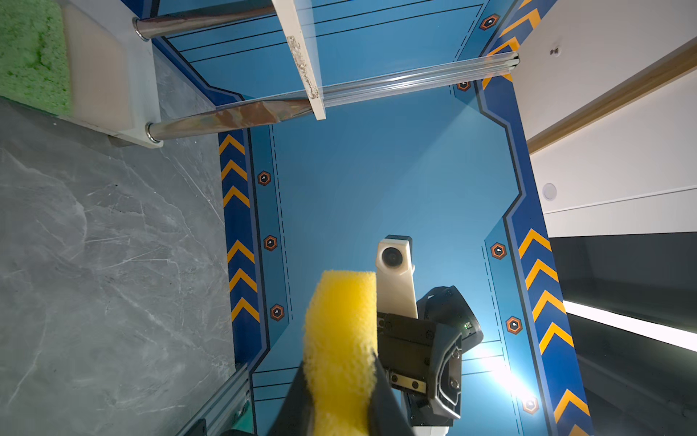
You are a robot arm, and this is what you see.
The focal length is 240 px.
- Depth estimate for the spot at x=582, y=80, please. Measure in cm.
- 159.7 cm
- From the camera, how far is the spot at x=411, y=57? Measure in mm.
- 709 mm
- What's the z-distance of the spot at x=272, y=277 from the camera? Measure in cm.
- 75.3 cm
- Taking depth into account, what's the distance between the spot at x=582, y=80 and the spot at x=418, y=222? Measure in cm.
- 180.7 cm
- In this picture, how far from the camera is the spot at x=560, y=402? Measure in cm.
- 66.1 cm
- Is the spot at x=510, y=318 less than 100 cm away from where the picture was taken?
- yes
